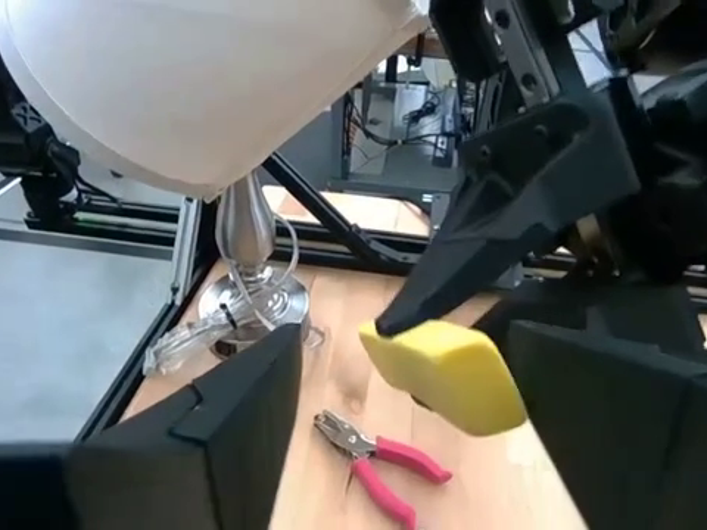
Operator: Report the distance the pliers lies ahead of the fingertips along the gripper's heading. A rough figure will do. Say it as you would aloud.
Robot: twenty-six centimetres
Operator: Horizontal alignment with the pliers requires moving which way, left or right?
Robot: left
